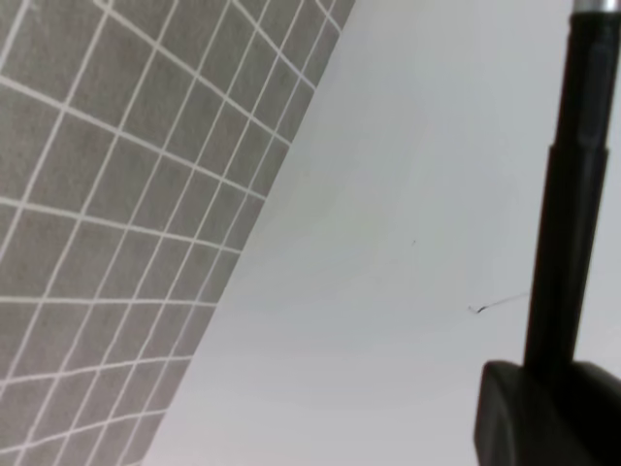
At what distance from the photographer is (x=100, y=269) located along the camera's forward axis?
337 mm

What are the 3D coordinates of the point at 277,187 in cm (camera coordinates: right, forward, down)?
(-1.7, 47.5, -5.0)

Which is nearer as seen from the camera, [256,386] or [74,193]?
[74,193]

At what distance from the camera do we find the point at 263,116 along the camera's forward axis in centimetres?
42.6

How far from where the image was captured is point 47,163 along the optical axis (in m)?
0.270

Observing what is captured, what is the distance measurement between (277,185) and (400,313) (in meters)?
0.142

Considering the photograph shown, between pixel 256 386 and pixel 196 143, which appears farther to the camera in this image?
pixel 256 386

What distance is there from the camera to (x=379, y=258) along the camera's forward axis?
1.430ft

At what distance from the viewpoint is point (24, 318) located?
0.984 ft

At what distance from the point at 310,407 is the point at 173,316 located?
124 mm

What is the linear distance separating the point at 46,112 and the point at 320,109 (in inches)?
9.76

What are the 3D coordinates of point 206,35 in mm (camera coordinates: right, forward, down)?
(-52, 332, -120)

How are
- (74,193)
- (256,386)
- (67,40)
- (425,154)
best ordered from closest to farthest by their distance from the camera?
1. (67,40)
2. (74,193)
3. (425,154)
4. (256,386)

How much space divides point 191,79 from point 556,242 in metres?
0.282

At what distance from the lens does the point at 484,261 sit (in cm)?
40.9

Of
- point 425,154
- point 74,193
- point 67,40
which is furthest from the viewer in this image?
point 425,154

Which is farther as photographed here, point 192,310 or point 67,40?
point 192,310

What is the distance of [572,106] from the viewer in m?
0.088

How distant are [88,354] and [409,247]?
0.229 m

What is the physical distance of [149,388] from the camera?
45.4cm

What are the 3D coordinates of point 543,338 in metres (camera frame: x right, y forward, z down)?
(0.039, 0.096, 0.014)

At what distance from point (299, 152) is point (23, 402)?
10.37 inches

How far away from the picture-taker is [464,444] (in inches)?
15.93
